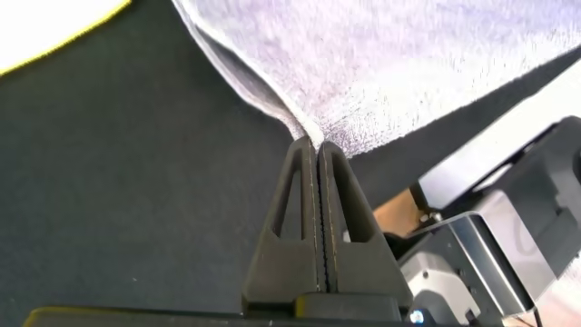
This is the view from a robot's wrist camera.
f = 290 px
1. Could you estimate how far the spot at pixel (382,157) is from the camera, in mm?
310 mm
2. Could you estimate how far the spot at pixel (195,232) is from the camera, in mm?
243 mm
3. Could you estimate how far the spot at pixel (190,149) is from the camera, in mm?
241 mm
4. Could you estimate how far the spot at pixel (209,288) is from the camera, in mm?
247 mm
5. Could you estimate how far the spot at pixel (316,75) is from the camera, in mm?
193 mm
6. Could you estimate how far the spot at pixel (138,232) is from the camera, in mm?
228 mm
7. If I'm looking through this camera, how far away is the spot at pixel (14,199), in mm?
201 mm
